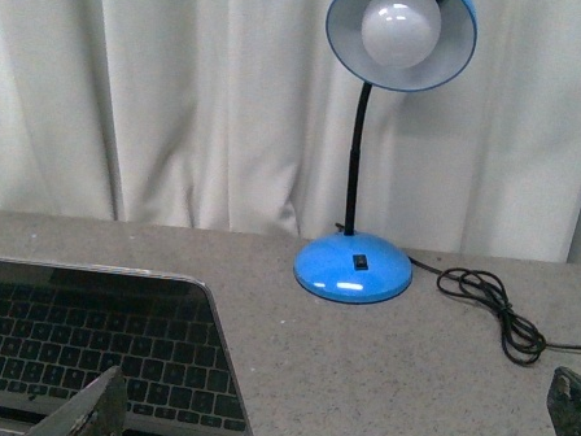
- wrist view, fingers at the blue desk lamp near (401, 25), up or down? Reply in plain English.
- Head up to aim at the blue desk lamp near (401, 25).
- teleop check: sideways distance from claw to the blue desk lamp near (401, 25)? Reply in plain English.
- For the blue desk lamp near (401, 25): 78 mm right.
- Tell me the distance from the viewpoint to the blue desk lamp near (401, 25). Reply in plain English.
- Maybe 384 mm.
